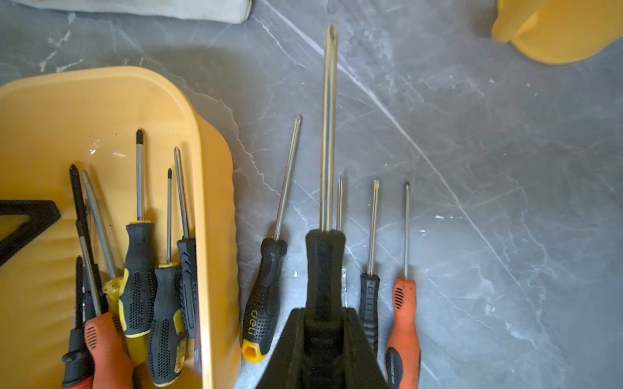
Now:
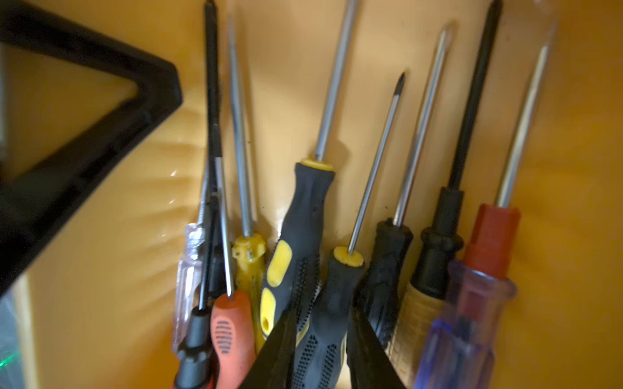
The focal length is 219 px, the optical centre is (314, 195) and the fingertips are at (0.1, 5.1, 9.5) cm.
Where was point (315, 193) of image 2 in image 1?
[138, 236]
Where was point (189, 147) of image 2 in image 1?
[72, 239]
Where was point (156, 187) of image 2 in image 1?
[52, 265]
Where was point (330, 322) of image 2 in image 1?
[160, 306]
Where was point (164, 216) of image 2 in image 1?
[62, 281]
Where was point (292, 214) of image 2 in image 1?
[128, 252]
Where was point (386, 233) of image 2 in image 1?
[179, 243]
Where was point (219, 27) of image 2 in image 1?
[79, 176]
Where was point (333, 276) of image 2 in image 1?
[158, 278]
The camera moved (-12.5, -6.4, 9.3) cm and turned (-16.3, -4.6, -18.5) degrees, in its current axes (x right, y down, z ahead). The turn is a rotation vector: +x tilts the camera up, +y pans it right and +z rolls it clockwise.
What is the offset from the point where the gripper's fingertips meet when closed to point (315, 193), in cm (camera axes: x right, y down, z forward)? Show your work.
In image 1: (138, 236)
Lens distortion: small
Corrected for the turn = (138, 236) rotated by (16.3, 4.6, 18.5) degrees = (168, 120)
Parallax in x = 168 - 315 = -147 px
Pixels from centre = 168 - 314 = -146 px
Depth = (focal length · move right - pixels from centre · move ahead) / parallax = (219 · (-12.5) - (-146) · 9.3) / (-147) = (-2737.5 - (-1357.8)) / (-147) = -1379.7 / (-147) = 9.4 cm
Right of the camera = (x - centre x) · depth / focal length = (315 - 314) · 9.4 / 219 = 0.0 cm
Down from the camera = (y - centre y) · depth / focal length = (193 - 195) · 9.4 / 219 = -0.1 cm
From the fingertips = (right, down, depth) - fingertips = (0.0, -0.1, 9.4) - (0.1, 5.1, 9.5) = (-0.1, -5.2, -0.1) cm
Between the fingers? no
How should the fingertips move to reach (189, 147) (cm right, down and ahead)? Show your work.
In image 1: (72, 239)
Lens distortion: small
Corrected for the turn = (72, 239) rotated by (16.3, 4.6, 18.5) degrees = (109, 104)
Parallax in x = 109 - 189 = -80 px
Pixels from centre = 109 - 314 = -205 px
Depth = (focal length · move right - pixels from centre · move ahead) / parallax = (219 · (-12.5) - (-205) · 9.3) / (-80) = (-2737.5 - (-1906.5)) / (-80) = -831 / (-80) = 10.4 cm
Right of the camera ≈ -6.0 cm
Down from the camera ≈ -2.1 cm
From the fingertips = (right, down, depth) - fingertips = (-6.0, -2.1, 10.4) - (0.1, 5.1, 9.5) = (-6.1, -7.2, 0.9) cm
Between the fingers? no
